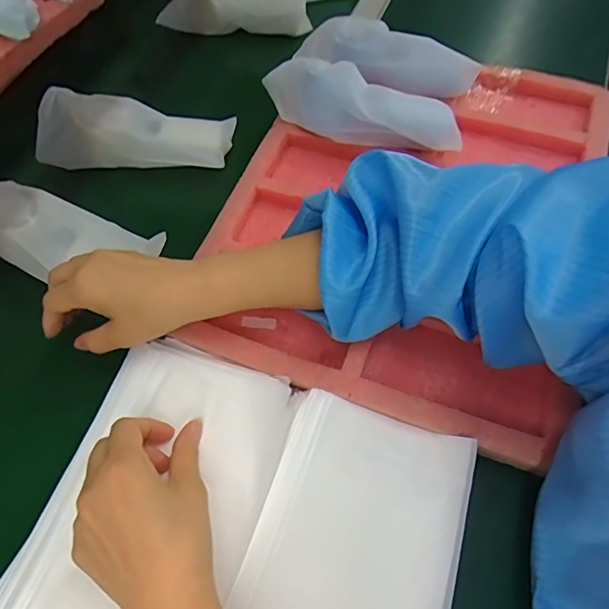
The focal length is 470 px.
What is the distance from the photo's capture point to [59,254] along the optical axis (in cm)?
42.5

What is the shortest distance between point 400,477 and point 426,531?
0.038m

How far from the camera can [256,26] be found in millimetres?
650

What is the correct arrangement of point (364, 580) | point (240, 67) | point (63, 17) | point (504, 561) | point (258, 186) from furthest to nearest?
point (240, 67) → point (63, 17) → point (258, 186) → point (504, 561) → point (364, 580)

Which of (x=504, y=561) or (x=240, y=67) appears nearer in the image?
(x=504, y=561)

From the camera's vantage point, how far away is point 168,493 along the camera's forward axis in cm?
28.5

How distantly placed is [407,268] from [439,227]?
0.037 meters

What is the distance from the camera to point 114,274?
0.345 m

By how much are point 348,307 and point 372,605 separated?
20.0 centimetres

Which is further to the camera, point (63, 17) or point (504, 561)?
point (63, 17)

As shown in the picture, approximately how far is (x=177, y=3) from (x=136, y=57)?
200 mm

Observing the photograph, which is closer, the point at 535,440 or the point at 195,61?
the point at 535,440

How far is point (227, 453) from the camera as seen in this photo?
350mm

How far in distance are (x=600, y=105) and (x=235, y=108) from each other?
49.8cm

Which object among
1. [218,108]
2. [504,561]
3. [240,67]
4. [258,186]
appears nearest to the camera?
[504,561]

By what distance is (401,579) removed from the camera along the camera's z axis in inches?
12.61

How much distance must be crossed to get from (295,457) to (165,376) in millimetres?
119

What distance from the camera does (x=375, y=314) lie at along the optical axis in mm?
358

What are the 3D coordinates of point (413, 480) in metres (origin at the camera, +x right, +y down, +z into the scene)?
(0.078, 0.127, 0.341)

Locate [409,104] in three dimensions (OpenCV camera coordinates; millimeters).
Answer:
(105, -200, 472)

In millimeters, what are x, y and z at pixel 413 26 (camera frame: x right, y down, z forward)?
(310, -792, 1344)

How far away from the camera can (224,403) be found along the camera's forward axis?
1.181ft

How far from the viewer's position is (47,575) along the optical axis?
308 millimetres
